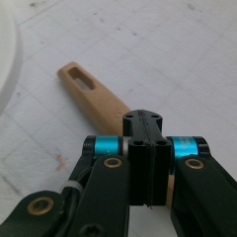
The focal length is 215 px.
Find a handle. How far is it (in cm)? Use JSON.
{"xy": [90, 91], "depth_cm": 13.7}
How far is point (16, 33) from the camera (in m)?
0.152
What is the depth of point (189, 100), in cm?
15.9
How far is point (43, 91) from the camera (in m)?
0.146
